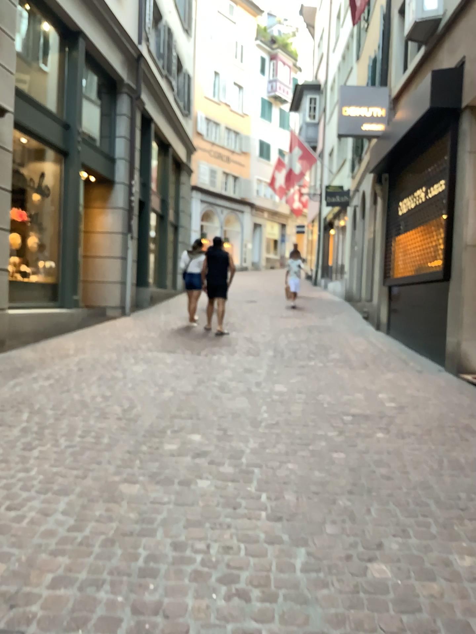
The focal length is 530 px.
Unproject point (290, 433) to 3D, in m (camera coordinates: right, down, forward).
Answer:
(0.38, 0.89, 3.85)

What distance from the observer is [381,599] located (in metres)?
2.01

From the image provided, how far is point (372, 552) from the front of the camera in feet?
7.58

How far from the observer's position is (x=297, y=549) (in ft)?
7.61

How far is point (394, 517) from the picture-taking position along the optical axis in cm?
262

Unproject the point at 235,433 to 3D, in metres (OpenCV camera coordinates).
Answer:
(-0.01, 0.88, 3.83)

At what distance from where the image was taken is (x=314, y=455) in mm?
3426

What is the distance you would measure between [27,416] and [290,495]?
224 centimetres

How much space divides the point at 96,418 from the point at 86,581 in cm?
206

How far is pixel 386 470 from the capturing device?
320cm

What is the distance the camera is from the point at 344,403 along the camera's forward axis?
4594mm

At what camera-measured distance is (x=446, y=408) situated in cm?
450

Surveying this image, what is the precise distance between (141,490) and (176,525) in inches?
16.8

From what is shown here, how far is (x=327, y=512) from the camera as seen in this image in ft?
8.74

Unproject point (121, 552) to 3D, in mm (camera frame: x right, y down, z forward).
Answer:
(-491, 1031, 2273)

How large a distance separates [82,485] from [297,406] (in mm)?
2099
